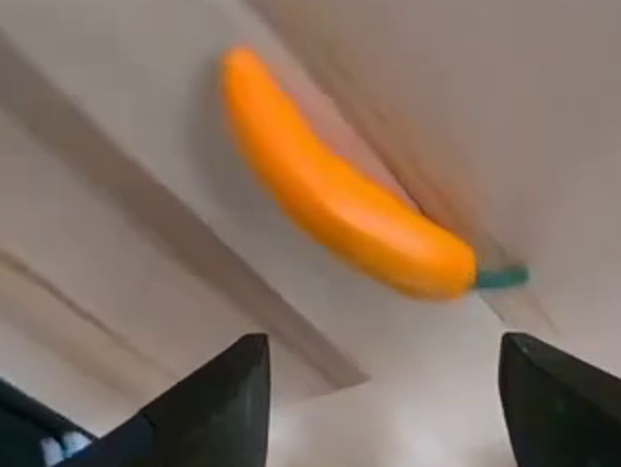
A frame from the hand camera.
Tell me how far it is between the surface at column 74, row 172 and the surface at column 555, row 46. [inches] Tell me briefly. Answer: Straight-line distance, the surface at column 74, row 172 to the surface at column 555, row 46: 3.2 inches.
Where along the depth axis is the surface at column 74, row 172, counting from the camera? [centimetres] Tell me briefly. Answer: The z-distance from the camera to the surface at column 74, row 172 is 11.2 centimetres.
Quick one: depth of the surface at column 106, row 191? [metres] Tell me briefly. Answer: The surface at column 106, row 191 is at a depth of 0.114 metres.
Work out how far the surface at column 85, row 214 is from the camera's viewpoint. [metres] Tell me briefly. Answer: The depth of the surface at column 85, row 214 is 0.119 metres.
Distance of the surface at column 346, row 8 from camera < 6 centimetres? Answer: No.
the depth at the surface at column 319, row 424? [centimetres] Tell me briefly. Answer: The range from the camera to the surface at column 319, row 424 is 15.9 centimetres.
